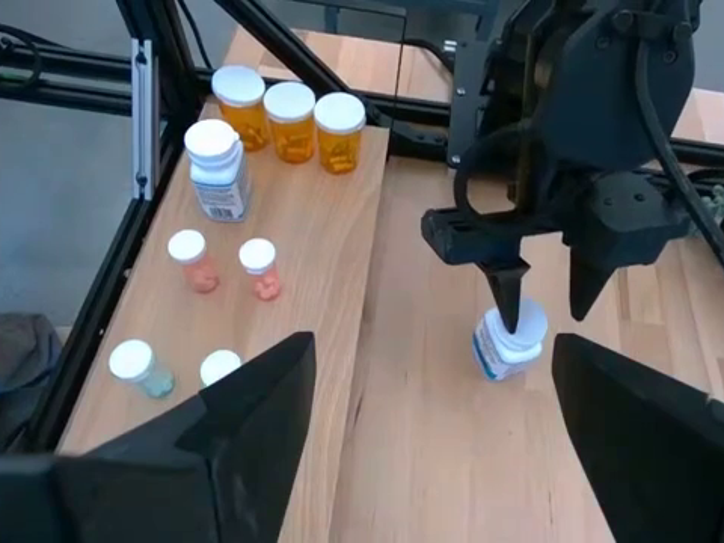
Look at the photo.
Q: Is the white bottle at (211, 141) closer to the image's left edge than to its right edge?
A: yes
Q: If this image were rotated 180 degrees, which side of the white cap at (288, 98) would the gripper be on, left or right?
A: left
